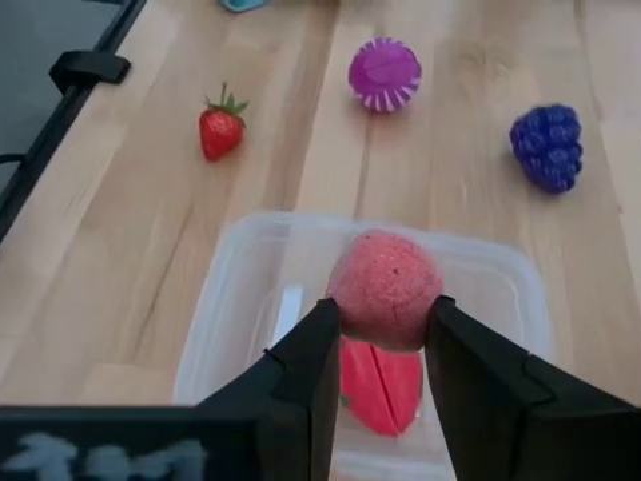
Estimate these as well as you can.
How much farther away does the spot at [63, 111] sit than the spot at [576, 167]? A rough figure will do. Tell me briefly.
5 cm.
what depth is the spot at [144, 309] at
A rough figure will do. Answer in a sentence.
Its depth is about 27 cm.
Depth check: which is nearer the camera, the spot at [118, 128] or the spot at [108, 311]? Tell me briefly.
Looks like the spot at [108, 311].
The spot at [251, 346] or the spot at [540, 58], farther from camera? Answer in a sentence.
The spot at [540, 58] is the more distant one.
